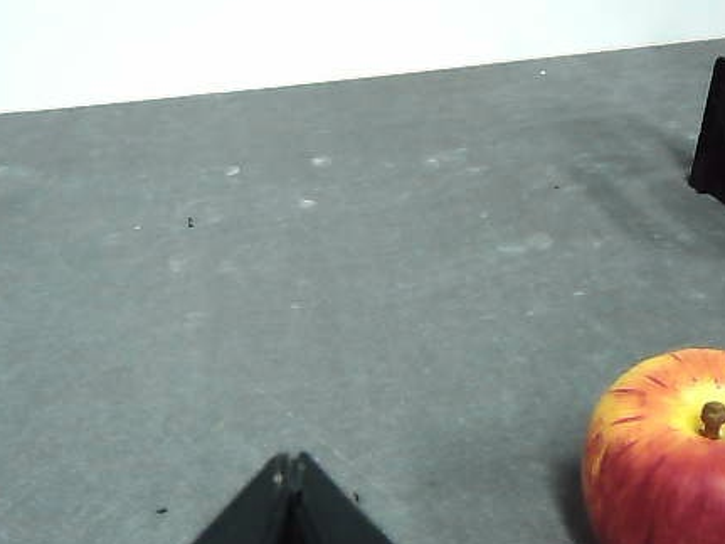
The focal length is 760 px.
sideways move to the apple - right by 0.108 meters
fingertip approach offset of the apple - 0.062 meters
